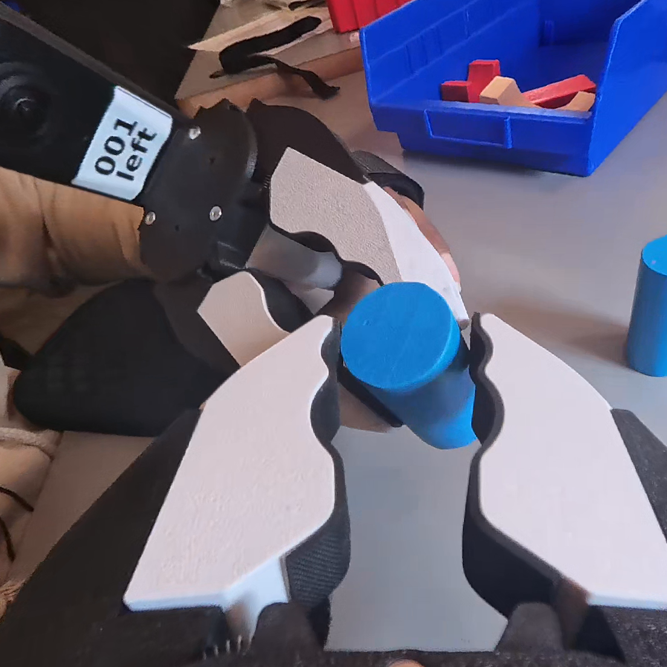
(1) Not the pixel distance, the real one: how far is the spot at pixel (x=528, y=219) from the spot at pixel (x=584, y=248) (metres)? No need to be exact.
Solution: 0.05 m.
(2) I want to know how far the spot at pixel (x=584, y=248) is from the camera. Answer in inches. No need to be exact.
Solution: 11 in.
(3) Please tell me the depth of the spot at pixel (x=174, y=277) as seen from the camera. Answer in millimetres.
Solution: 205 mm.
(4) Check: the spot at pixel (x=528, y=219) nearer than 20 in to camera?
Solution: Yes.
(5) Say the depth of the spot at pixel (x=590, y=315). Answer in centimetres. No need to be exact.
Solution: 25 cm.
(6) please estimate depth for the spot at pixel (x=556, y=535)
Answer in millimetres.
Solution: 64 mm.
